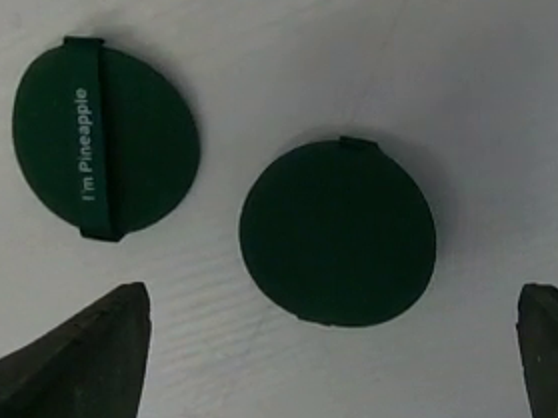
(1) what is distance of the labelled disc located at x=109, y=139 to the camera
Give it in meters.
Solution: About 0.203 meters
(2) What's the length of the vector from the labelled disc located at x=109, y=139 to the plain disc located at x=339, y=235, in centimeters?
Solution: About 6.4 centimeters
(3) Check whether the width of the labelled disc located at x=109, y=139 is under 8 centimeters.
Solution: Yes
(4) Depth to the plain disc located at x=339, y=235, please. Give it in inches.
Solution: About 8.1 inches
